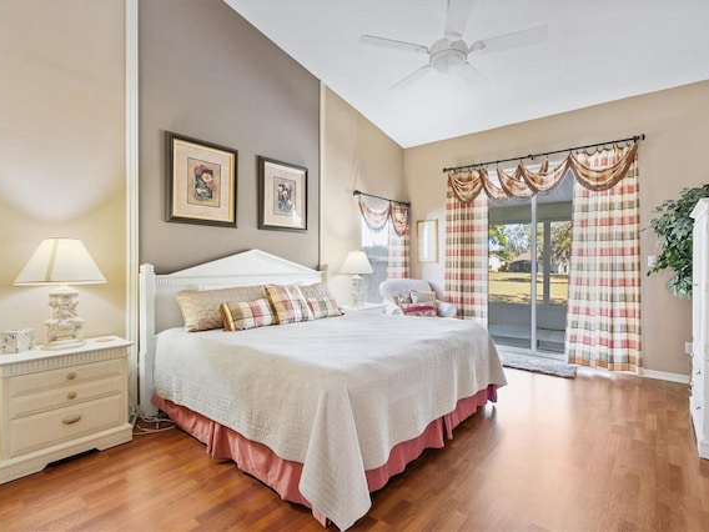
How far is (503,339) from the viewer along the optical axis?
519 cm

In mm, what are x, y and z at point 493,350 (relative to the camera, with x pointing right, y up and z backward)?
(1161, -701, -3043)

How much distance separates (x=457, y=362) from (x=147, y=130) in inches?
118

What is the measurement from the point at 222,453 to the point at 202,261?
1.71 m

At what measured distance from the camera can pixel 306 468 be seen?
5.46 feet

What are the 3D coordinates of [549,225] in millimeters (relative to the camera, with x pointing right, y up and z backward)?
(2476, 512, -4603)

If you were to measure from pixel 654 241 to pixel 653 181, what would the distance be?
2.06ft

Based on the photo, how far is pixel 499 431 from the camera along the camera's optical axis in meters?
2.63

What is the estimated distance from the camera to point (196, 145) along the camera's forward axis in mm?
3328

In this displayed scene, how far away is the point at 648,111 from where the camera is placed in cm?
378

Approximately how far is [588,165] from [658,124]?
27.8 inches

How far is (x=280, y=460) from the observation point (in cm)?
190

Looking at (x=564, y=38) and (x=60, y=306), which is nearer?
(x=60, y=306)

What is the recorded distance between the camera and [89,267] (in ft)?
7.93

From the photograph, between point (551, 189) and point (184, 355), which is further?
point (551, 189)

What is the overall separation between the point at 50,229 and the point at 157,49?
1676 millimetres

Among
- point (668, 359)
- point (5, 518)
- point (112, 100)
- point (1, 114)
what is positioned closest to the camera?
point (5, 518)

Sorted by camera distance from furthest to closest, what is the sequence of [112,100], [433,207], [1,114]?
[433,207] > [112,100] > [1,114]

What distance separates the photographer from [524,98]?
13.5 feet

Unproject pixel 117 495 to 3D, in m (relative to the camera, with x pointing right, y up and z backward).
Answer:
(-1.23, -1.19, -1.98)

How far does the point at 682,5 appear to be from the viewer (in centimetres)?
267

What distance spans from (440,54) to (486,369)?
8.14 feet

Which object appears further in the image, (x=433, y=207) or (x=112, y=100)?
(x=433, y=207)
